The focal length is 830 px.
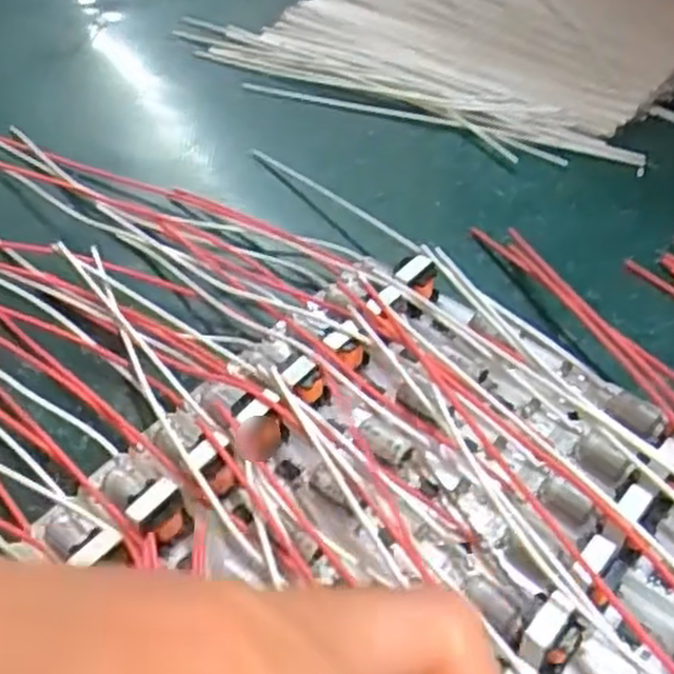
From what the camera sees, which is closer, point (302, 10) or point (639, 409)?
point (639, 409)

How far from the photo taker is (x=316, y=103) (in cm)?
29.5

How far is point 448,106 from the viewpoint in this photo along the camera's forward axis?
0.929 feet

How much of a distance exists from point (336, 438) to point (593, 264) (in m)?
0.096

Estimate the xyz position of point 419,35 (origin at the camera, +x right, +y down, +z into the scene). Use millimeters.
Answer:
(31, -112, 307)

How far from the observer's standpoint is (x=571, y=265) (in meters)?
0.232

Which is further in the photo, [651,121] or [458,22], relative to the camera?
[458,22]

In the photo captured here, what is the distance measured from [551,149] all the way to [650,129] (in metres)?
0.034

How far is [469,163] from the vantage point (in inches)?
10.50

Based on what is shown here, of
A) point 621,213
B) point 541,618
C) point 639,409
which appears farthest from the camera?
point 621,213

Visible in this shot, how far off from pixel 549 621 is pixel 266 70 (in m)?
0.226

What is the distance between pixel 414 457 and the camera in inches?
7.37

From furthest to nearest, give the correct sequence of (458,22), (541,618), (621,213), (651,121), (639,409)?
(458,22)
(651,121)
(621,213)
(639,409)
(541,618)

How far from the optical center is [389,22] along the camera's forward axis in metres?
0.316

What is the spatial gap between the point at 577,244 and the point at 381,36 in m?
0.125

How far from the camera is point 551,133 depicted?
26.9 centimetres

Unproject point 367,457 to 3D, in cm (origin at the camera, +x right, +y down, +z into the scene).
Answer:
(0.7, 2.7, 18.5)

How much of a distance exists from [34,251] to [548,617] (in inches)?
6.61

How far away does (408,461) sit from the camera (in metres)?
0.187

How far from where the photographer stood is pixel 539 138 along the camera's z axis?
0.886 feet

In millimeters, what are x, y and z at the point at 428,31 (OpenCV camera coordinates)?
(34, -114, 309)

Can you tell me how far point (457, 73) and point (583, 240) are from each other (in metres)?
0.091
